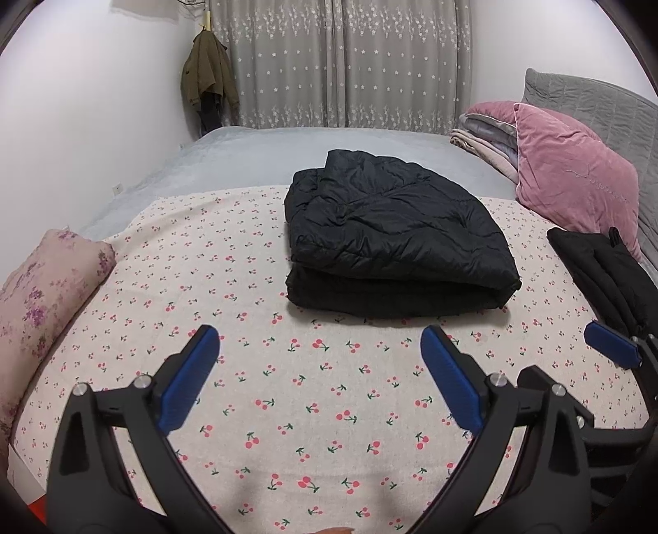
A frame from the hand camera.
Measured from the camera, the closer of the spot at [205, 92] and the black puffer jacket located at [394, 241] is the black puffer jacket located at [394, 241].
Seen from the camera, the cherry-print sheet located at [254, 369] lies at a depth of 9.4 inches.
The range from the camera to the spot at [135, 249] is 16.2 inches.
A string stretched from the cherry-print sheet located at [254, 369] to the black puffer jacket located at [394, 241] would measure 7.7 inches.
